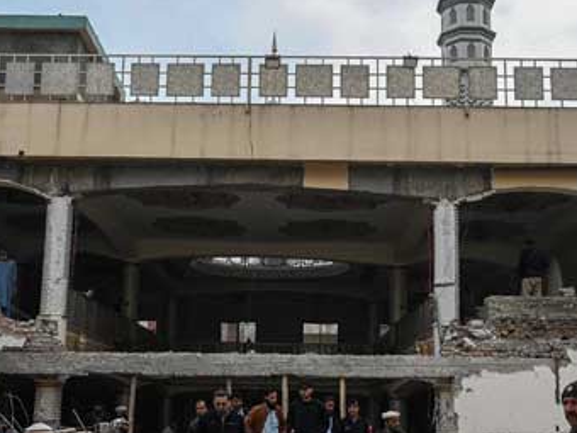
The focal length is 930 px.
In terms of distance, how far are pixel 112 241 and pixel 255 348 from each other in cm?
759

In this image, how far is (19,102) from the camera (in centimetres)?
2101

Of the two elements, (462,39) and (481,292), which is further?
(462,39)

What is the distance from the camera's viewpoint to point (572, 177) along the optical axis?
2053 cm

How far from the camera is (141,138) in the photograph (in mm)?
20435

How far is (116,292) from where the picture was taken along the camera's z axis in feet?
109

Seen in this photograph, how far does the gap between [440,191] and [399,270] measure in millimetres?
8052

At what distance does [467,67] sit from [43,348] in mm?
10873

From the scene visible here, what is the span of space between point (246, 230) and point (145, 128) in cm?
724

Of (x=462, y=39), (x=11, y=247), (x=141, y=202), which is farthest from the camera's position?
(x=462, y=39)

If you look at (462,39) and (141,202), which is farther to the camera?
(462,39)

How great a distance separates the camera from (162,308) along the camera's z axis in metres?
34.4

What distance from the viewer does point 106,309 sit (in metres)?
24.5

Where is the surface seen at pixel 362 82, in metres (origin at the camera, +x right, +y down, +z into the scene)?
(1.62, -2.93, 20.50)

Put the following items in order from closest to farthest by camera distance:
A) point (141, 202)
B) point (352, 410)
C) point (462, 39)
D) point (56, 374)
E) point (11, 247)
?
point (352, 410) < point (56, 374) < point (141, 202) < point (11, 247) < point (462, 39)

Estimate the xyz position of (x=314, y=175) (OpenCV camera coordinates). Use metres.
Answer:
(0.58, -0.90, 20.68)

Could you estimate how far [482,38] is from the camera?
7144cm

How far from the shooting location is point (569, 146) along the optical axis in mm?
20292

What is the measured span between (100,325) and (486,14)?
55.9 metres

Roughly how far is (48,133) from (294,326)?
16.2 m

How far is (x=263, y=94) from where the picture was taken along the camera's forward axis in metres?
20.5

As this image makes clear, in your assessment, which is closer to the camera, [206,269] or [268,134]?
[268,134]

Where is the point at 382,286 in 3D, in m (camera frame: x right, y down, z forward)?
(3.35, 2.47, 32.98)
